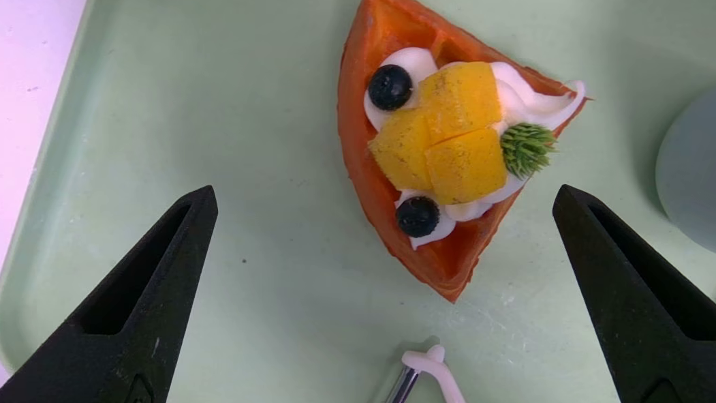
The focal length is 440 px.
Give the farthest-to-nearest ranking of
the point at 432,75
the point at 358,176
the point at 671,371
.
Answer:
1. the point at 358,176
2. the point at 432,75
3. the point at 671,371

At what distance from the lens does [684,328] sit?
7.9 centimetres

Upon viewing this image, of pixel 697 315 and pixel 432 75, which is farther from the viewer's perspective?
pixel 432 75

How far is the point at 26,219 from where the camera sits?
18.4 centimetres

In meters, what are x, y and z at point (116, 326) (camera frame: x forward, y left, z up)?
(0.076, 0.043, -0.022)

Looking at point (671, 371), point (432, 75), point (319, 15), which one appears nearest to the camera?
point (671, 371)

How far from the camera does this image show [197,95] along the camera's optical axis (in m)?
0.18

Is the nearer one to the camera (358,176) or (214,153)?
(358,176)

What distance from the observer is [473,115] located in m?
0.12

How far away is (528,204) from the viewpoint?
18.0cm

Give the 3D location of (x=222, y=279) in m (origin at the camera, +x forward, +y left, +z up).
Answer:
(0.185, 0.058, -0.033)

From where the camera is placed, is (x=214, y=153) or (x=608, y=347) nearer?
(x=608, y=347)

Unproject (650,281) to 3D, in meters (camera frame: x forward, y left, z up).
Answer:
(0.088, -0.058, -0.016)

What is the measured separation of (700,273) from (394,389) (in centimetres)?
13.4

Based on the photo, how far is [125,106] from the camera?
7.05 inches

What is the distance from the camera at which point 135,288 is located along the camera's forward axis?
8.2 cm

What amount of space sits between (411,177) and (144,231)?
12.1 cm

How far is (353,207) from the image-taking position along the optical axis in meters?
0.18

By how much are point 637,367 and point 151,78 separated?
0.18 m

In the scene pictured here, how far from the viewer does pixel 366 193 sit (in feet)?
0.50

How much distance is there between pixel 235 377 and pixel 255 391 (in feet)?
0.04

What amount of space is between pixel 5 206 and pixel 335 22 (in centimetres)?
16.1
